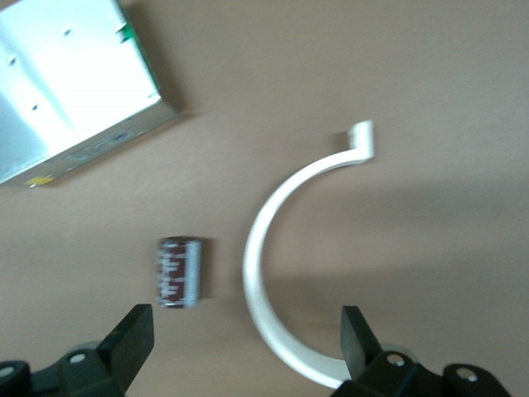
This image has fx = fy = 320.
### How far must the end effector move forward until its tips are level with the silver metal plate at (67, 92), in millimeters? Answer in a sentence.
The forward offset of the silver metal plate at (67, 92) from the gripper's fingertips along the gripper's pointing direction is 55 mm.

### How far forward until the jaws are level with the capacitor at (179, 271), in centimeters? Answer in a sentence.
The capacitor at (179, 271) lies ahead of the gripper tips, along the gripper axis, by 6 cm.

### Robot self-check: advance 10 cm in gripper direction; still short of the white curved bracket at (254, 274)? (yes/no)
no

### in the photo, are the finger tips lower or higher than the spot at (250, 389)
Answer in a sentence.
The finger tips are higher in the photo.

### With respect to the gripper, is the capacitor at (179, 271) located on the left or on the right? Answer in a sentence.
With respect to the fingers, the capacitor at (179, 271) is located on the left.

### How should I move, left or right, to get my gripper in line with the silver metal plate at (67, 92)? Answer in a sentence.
The silver metal plate at (67, 92) is positioned to the gripper's left.

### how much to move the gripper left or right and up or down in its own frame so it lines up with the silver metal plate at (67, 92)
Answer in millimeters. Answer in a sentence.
To line the gripper up with the silver metal plate at (67, 92) in its own frame, it should move 120 mm left and 130 mm up.

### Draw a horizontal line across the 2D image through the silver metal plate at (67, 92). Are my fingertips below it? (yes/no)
Yes.

